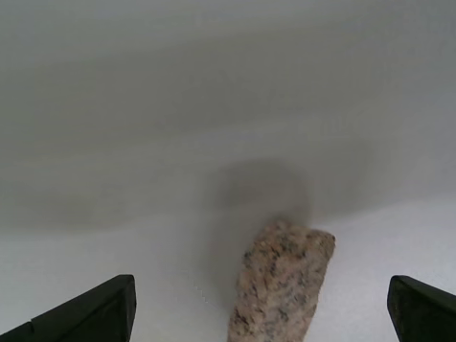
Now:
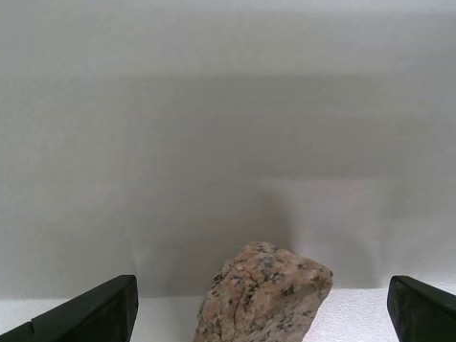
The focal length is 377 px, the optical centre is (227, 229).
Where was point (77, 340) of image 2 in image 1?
on the gripper
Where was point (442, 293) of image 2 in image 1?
on the gripper
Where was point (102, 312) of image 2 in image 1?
on the gripper
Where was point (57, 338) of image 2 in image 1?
on the gripper
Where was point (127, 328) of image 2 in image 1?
on the gripper
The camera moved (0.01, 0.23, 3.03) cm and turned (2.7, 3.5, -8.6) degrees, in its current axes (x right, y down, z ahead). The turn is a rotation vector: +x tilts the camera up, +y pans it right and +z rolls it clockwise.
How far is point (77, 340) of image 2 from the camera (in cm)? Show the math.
Match in image 1: it moves with the camera, so can't triangulate
Estimated depth ~ 7.3 cm
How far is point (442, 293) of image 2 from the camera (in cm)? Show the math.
Match in image 1: it moves with the camera, so can't triangulate
Estimated depth ~ 9.0 cm
